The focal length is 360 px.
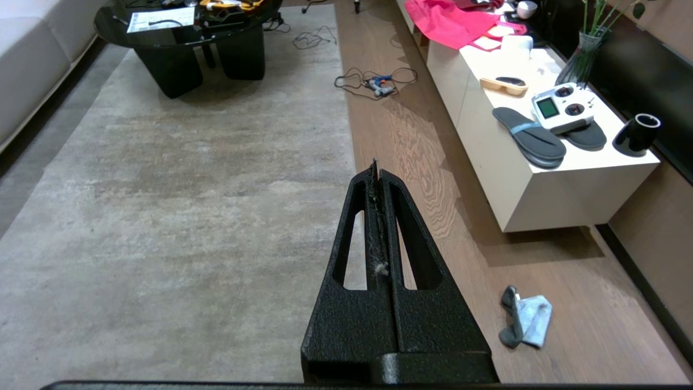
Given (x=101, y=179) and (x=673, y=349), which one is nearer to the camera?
(x=673, y=349)

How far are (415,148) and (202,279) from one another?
1062 mm

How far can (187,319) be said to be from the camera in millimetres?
1138

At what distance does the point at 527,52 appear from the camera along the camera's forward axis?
4.298 ft

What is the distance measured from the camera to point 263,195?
4.865ft

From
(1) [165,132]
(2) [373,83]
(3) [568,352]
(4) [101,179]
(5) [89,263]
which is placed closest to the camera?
(3) [568,352]

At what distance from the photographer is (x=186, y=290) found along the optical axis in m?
1.207

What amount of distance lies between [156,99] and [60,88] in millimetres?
643

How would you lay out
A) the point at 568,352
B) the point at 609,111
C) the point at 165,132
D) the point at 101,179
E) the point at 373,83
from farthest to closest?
the point at 373,83, the point at 165,132, the point at 101,179, the point at 609,111, the point at 568,352

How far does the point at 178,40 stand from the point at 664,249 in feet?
6.593

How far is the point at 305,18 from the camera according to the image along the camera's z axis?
2.596 meters

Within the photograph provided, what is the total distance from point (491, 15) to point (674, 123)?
0.942 m

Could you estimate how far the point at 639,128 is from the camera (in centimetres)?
97.4

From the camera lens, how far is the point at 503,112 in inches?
44.65

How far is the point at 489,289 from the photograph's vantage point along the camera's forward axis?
1.182 metres

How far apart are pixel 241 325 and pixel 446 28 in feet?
4.785

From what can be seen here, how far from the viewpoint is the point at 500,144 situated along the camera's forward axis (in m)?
1.160

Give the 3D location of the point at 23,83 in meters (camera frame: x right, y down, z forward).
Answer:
(-1.547, -0.535, 1.678)

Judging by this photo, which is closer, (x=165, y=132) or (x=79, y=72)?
(x=165, y=132)

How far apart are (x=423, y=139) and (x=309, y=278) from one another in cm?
89.0

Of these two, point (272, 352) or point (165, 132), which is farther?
point (165, 132)

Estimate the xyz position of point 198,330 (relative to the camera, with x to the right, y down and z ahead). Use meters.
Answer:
(-0.472, 0.432, 1.117)

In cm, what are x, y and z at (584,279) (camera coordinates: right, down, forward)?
(81.5, 28.9, 119.6)
